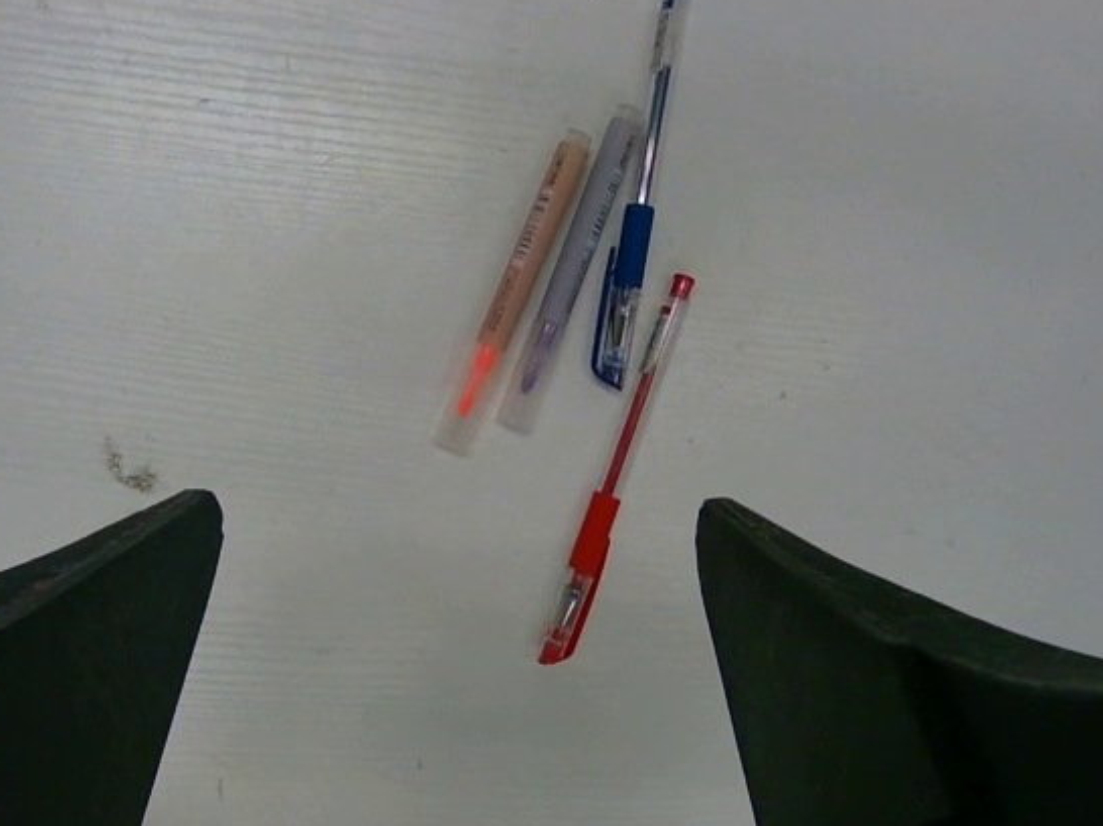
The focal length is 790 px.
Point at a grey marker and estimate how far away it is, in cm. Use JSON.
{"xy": [574, 259], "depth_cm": 27.6}
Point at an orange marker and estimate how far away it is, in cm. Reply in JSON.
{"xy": [514, 295], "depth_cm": 27.4}
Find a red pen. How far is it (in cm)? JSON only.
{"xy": [621, 465], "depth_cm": 28.7}
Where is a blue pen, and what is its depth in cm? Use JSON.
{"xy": [639, 207], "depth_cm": 27.6}
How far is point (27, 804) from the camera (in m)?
0.09
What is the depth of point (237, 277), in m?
0.27
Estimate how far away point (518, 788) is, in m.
0.29
